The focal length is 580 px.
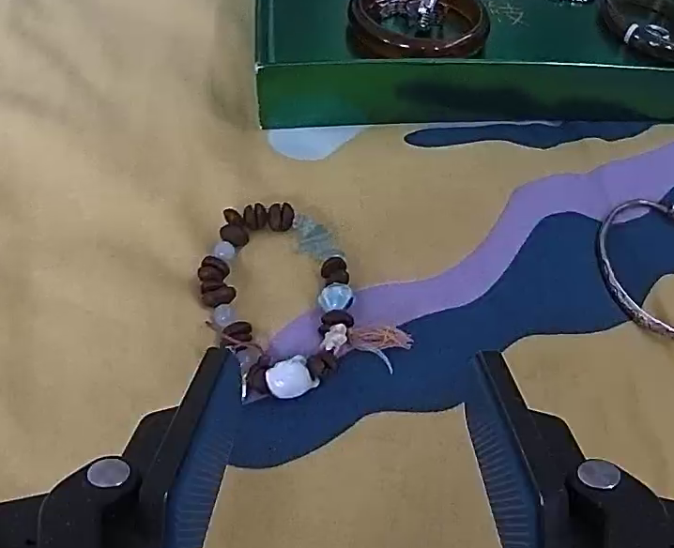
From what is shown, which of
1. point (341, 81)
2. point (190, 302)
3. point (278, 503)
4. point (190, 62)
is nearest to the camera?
point (278, 503)

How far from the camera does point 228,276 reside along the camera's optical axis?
0.208m

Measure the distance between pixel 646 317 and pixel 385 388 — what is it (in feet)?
0.340

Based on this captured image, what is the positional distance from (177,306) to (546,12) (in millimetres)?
274

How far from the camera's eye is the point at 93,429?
0.175 meters

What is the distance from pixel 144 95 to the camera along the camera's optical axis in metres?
0.256

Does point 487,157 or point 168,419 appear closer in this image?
point 168,419

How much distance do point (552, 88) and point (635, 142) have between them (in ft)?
0.176

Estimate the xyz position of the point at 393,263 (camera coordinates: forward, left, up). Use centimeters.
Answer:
(21.0, -2.1, 0.4)

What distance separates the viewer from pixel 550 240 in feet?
0.702

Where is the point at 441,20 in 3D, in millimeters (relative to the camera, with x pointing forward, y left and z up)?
(285, -56, 135)

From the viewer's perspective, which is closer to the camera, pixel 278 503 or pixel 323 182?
pixel 278 503

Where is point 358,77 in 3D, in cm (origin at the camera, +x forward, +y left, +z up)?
(22.8, -0.9, 8.1)

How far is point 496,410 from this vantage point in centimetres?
9.8

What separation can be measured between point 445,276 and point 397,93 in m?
0.084

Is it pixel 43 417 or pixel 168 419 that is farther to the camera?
pixel 43 417

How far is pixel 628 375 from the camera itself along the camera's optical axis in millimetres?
186

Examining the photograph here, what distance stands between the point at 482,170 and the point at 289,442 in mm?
134

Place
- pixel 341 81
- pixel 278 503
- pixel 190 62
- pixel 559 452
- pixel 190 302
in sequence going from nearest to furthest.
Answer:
pixel 559 452
pixel 278 503
pixel 190 302
pixel 341 81
pixel 190 62

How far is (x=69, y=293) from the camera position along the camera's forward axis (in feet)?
0.662

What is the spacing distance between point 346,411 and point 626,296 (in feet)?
0.375

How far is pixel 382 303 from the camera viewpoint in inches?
7.91

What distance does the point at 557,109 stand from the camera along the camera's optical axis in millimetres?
251
